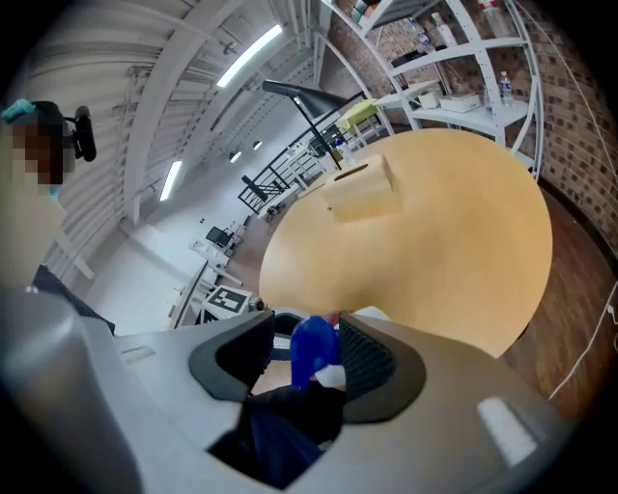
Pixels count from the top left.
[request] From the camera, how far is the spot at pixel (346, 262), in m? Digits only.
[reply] 0.366
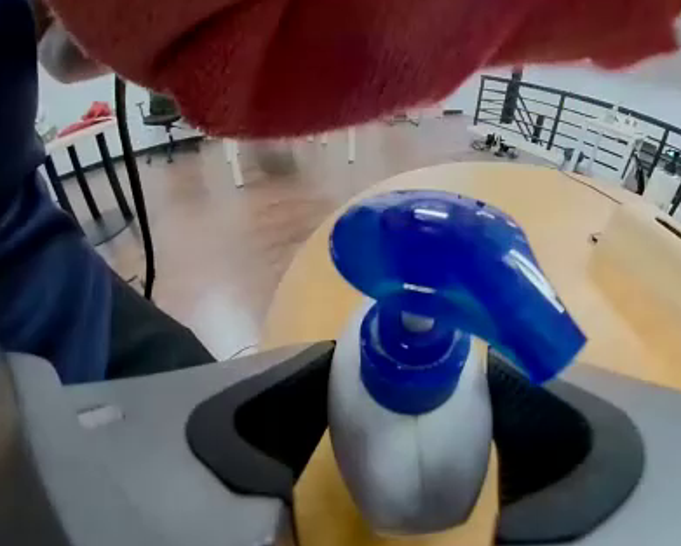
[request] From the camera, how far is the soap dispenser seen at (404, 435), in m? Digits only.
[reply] 0.088
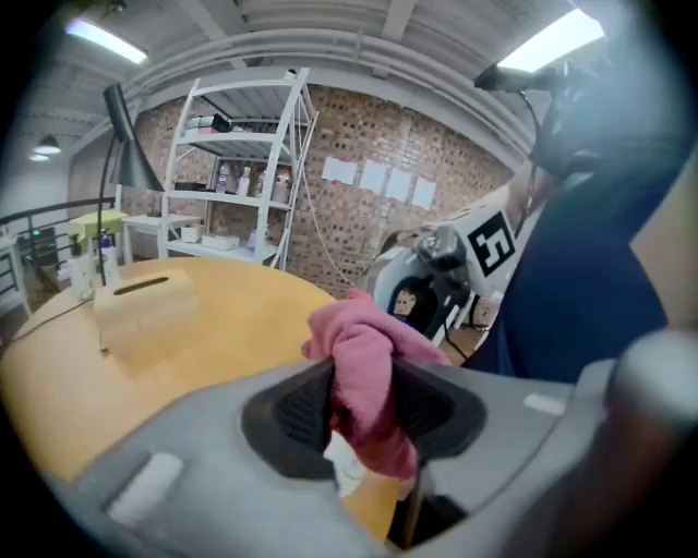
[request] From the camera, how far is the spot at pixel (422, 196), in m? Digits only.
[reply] 1.502
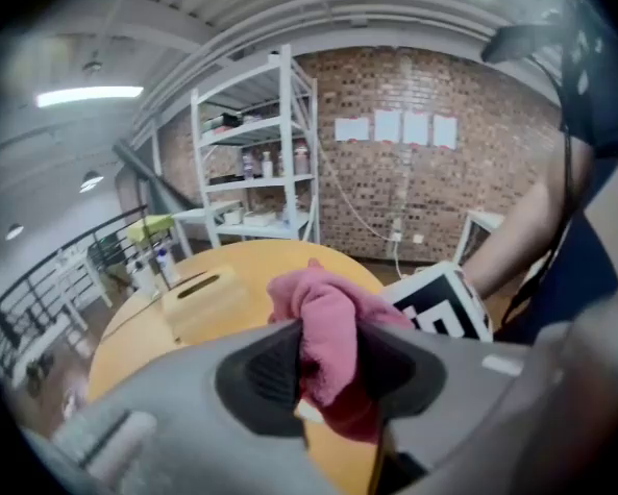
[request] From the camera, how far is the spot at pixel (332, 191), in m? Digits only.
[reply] 1.503
